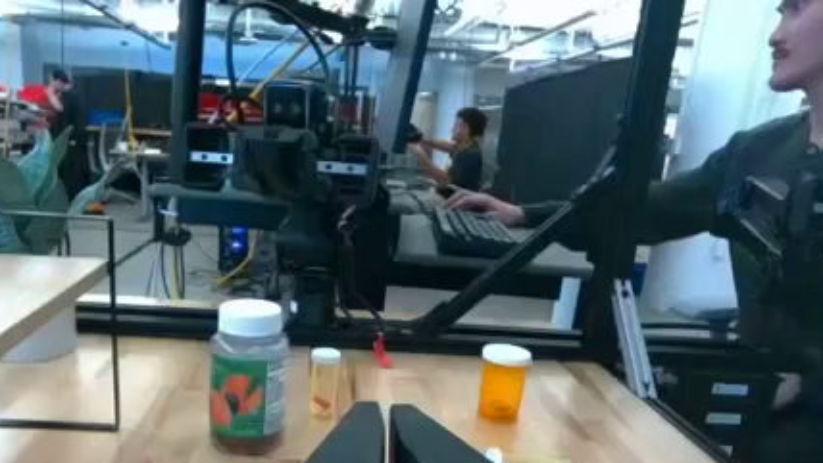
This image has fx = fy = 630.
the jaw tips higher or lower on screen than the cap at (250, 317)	Lower.
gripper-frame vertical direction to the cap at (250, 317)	Down.
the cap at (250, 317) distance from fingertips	414 mm.
